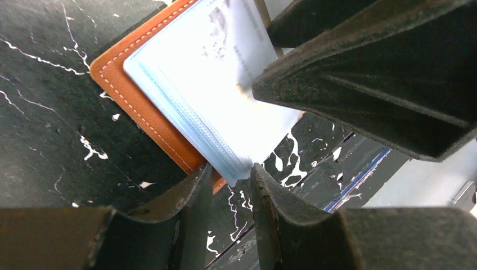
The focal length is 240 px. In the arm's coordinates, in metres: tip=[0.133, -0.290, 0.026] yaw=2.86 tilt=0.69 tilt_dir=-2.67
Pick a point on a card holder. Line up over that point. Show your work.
Card holder: pixel (109, 76)
Going straight down, the gripper lands at: (230, 166)
Offset right in the image ≈ -0.057 m
Offset up in the image ≈ 0.059 m
Image right, in the arm's axes = (cos(yaw), sin(yaw)) = (cos(2.86), sin(2.86)) = (-0.961, 0.278)
Image up, in the arm's axes = (-sin(yaw), cos(yaw)) = (-0.278, -0.961)
Move = offset right × image right + offset up × image up = -0.057 × (-0.961, 0.278) + 0.059 × (-0.278, -0.961) = (0.038, -0.073) m
Goal = tip + move = (0.133, -0.290) + (0.038, -0.073) = (0.171, -0.363) m
Distance to move = √(0.038² + (-0.073)²) = 0.082 m
Already lined up (within 0.02 m)? 0.082 ≥ 0.02, so no
